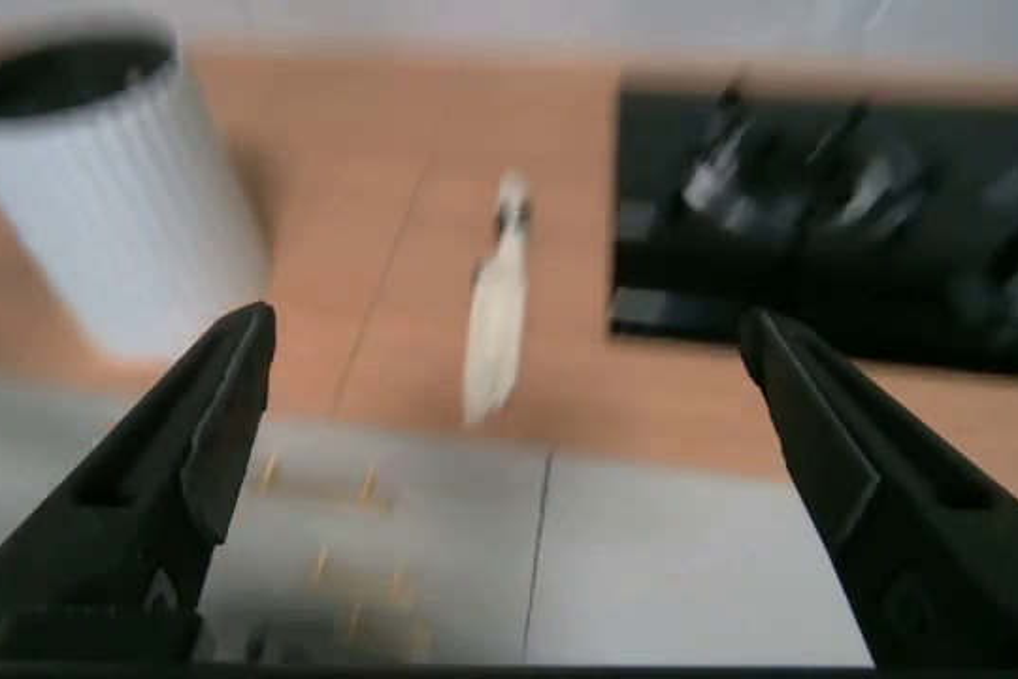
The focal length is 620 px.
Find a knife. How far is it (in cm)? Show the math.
Pixel: (498, 310)
Edges: (472, 295), (526, 302)
Apparent size = √((526 − 472)² + (302 − 295)²) = 54 px
Physical size ≈ 4.4 cm
Depth = focal length × physical size / apparent size = 620 × 4.4 / 54 = 50.5 cm
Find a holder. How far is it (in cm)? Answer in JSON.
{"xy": [104, 180], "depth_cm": 34.7}
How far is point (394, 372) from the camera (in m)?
0.470
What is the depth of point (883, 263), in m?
0.517
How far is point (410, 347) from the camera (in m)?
0.485
